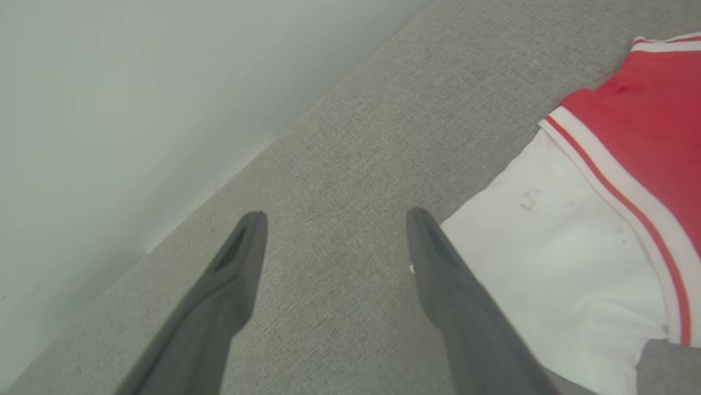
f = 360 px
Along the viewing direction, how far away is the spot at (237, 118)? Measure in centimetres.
Its depth is about 46.1 centimetres.
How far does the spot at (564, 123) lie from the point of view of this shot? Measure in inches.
It's 8.6 inches away.
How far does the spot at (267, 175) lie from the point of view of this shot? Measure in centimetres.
Depth: 30.1 centimetres.
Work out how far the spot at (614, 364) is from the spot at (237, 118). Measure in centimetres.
The distance is about 44.5 centimetres.
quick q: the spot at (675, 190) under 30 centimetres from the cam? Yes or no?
Yes.
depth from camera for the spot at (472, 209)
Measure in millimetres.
222 millimetres, roughly.
